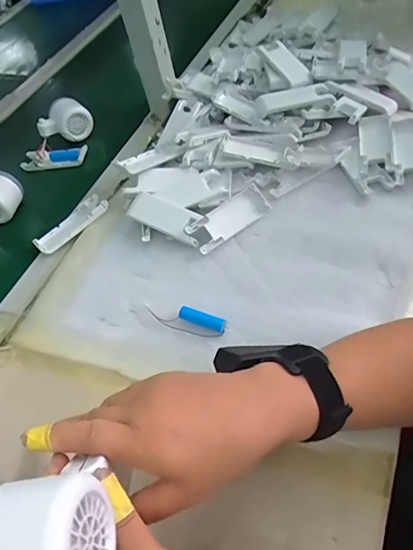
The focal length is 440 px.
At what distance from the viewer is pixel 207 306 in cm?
47.0

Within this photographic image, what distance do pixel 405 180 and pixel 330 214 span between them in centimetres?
9.8

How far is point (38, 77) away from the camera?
85.0 cm

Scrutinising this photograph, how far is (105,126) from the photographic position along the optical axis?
1272mm

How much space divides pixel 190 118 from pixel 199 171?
0.316 feet

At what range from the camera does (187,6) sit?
146.4 centimetres

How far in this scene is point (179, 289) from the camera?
0.49 m

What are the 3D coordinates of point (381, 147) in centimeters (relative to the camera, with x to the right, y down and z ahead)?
(22.0, -16.0, 54.7)

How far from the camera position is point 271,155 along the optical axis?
568 mm

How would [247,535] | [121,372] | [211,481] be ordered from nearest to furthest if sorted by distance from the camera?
[211,481] < [247,535] < [121,372]

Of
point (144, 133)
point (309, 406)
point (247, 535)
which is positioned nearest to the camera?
point (309, 406)

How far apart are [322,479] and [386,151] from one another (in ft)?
1.30

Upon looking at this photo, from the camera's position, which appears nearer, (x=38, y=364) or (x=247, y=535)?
(x=247, y=535)

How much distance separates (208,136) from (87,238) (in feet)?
0.68

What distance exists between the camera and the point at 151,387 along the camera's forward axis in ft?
0.96

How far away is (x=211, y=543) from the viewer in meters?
0.33

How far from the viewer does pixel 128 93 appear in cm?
114.8

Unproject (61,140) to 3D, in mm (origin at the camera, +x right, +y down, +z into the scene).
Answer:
(-226, -210, 680)

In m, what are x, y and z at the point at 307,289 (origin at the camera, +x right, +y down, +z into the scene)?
(0.109, 0.015, 0.475)

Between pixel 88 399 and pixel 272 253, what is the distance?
0.838 ft

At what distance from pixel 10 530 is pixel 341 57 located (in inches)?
24.69

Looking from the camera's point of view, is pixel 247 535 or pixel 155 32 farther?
pixel 155 32

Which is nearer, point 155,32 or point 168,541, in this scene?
point 168,541
